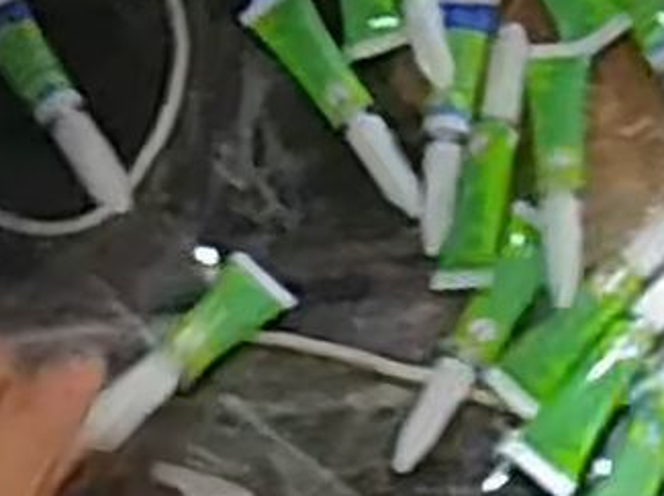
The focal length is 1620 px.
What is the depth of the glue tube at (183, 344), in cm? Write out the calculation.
Edges: (82, 442), (281, 283)
Actual size ≈ 6.6 cm
Size in the image = √((281 - 82)² + (442 - 283)²) = 255 px
Distance = focal length · actual size / size in the image = 1620 · 6.6 / 255 = 41.9 cm
